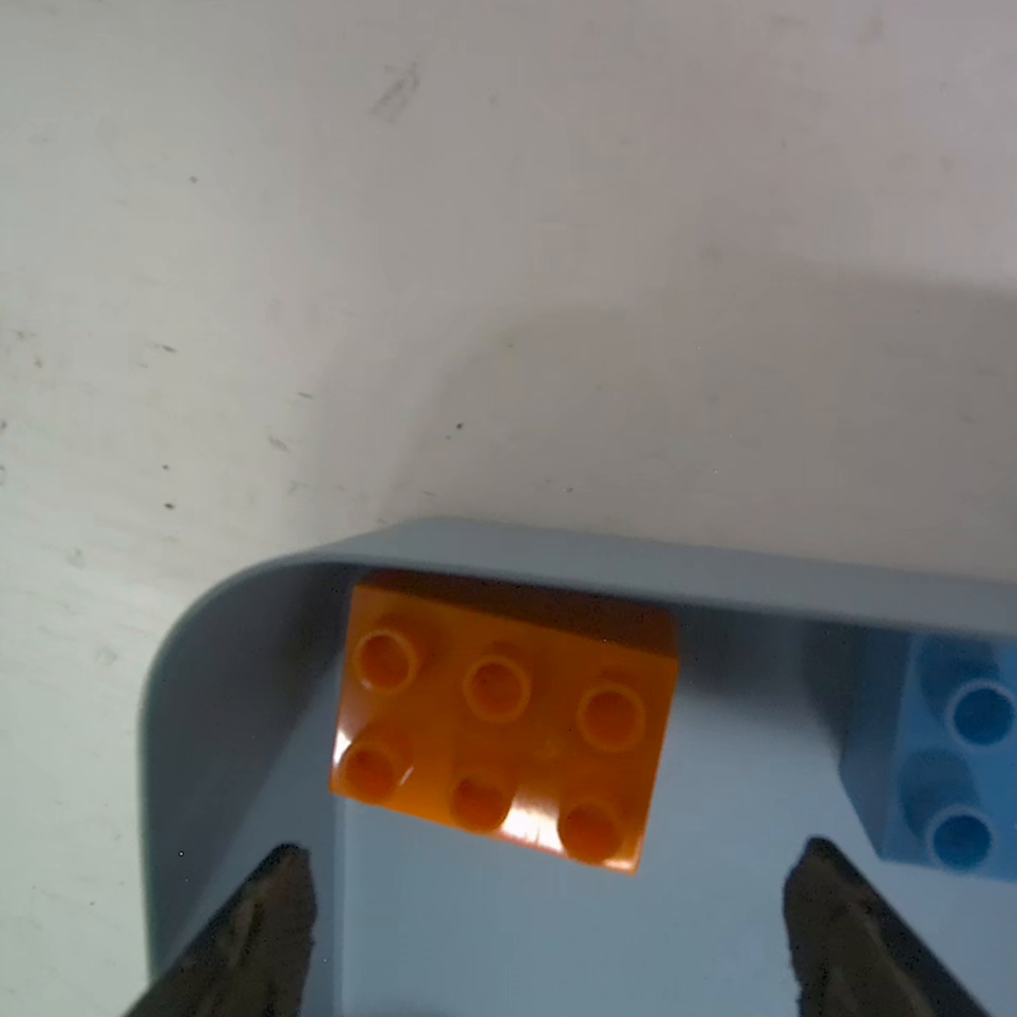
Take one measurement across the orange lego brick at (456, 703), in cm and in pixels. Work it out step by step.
Physical span: about 4.6 cm
Opposite edges: (344, 680), (662, 745)
Apparent span = sqrt((662 - 344)^2 + (745 - 680)^2) = 325 px
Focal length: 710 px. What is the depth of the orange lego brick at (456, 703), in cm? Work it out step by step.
Depth = focal length * physical span / apparent span = 710 * 4.6 / 325 = 10.0 cm
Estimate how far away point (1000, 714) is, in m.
0.09
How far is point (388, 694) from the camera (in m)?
0.10
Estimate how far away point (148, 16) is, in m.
0.11
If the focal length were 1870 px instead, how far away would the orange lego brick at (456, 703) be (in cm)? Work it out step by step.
Depth = focal length * physical span / apparent span = 1870 * 4.6 / 325 = 26.5 cm
